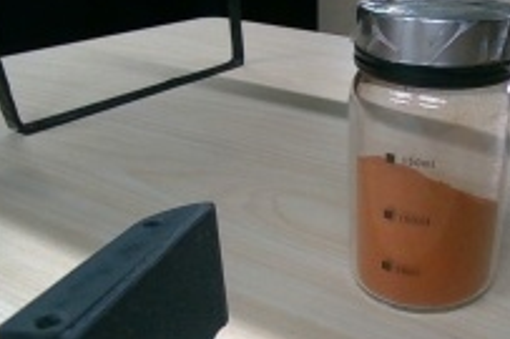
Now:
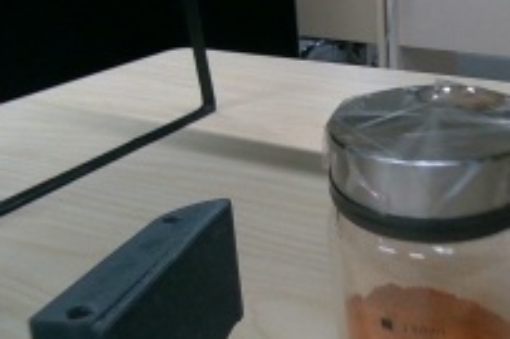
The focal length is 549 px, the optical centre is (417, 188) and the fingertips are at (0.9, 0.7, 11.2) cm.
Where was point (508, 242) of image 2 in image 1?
[489, 102]
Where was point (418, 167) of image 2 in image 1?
[422, 23]
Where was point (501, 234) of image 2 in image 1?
[483, 92]
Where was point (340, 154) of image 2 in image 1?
[365, 20]
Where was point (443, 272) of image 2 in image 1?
[437, 118]
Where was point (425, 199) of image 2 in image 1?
[426, 50]
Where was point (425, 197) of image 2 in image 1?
[427, 48]
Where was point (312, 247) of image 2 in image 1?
[327, 164]
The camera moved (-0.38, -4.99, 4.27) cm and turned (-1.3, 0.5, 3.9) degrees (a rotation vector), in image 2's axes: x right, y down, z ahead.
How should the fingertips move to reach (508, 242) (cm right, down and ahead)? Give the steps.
Same point in image 1: (489, 102)
Lens distortion: small
Without the rotation = (489, 102) rotated by (1.3, -0.5, -3.9) degrees = (478, 85)
Shift in y = 85 - 242 = -157 px
Pixels from centre = 85 - 188 = -103 px
Depth = (focal length × move down - pixels from centre × move ahead) / shift = (549 × (-4.99) - (-103) × 4.27) / (-157) = (-2739.51 - (-439.81)) / (-157) = -2299.7 / (-157) = 14.6 cm
Right of the camera = (x - centre x) × depth / focal length = (508 - 417) × 14.6 / 549 = 2.4 cm
Down from the camera = (y - centre y) × depth / focal length = (242 - 188) × 14.6 / 549 = 1.4 cm
From the fingertips = (right, down, depth) - fingertips = (2.4, 1.4, 14.6) - (0.9, 0.7, 11.2) = (1.5, 0.7, 3.4) cm
Between the fingers? no
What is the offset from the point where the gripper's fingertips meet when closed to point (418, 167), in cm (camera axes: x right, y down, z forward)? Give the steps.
Same point in image 1: (422, 23)
Lens distortion: small
Without the rotation = (422, 23) rotated by (1.3, -0.5, -3.9) degrees = (405, 10)
Shift in y = 10 - 167 = -157 px
Pixels from centre = 10 - 188 = -178 px
Depth = (focal length × move down - pixels from centre × move ahead) / shift = (549 × (-4.99) - (-178) × 4.27) / (-157) = (-2739.51 - (-760.06)) / (-157) = -1979.45 / (-157) = 12.6 cm
Right of the camera = (x - centre x) × depth / focal length = (418 - 417) × 12.6 / 549 = 0.0 cm
Down from the camera = (y - centre y) × depth / focal length = (167 - 188) × 12.6 / 549 = -0.5 cm
From the fingertips = (right, down, depth) - fingertips = (0.0, -0.5, 12.6) - (0.9, 0.7, 11.2) = (-0.9, -1.2, 1.4) cm
Between the fingers? no
